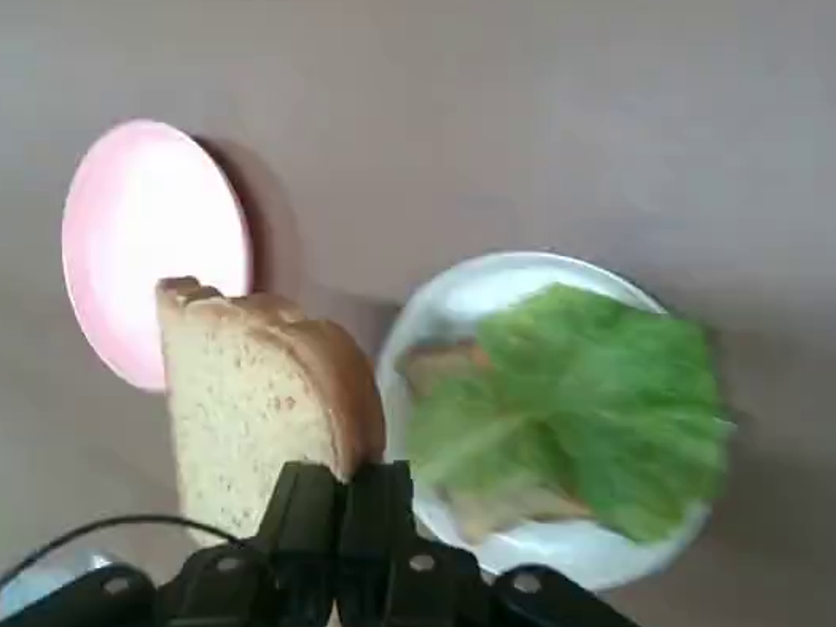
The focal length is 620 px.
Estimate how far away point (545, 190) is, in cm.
33.2
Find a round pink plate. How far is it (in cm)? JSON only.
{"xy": [152, 214], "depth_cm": 47.7}
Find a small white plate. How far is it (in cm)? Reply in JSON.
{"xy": [597, 557], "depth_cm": 32.6}
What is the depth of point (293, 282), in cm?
42.4
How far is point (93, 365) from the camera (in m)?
0.54
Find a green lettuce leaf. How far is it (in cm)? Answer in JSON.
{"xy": [594, 401], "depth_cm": 29.0}
